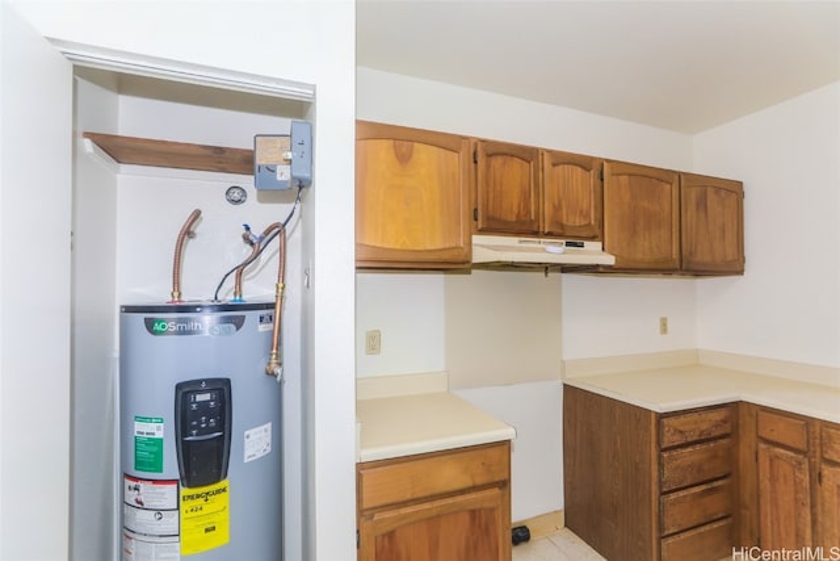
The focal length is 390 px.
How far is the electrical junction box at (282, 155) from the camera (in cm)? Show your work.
Opposite edges: (292, 121), (291, 189)
Actual size ~ 22.6 cm
Apparent size = sqrt((292 - 291)**2 + (189 - 121)**2) = 68 px
Distance from the camera = focal length * actual size / apparent size = 390 * 22.6 / 68 = 129.6 cm
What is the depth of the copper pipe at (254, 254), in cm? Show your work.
Opposite edges: (242, 232), (242, 298)
Actual size ~ 27.0 cm
Apparent size = 298 - 232 = 66 px
Distance from the camera = focal length * actual size / apparent size = 390 * 27.0 / 66 = 159.5 cm
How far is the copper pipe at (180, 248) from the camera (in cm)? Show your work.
Opposite edges: (192, 211), (171, 302)
Actual size ~ 36.0 cm
Apparent size = sqrt((192 - 171)**2 + (302 - 211)**2) = 93 px
Distance from the camera = focal length * actual size / apparent size = 390 * 36.0 / 93 = 151.0 cm
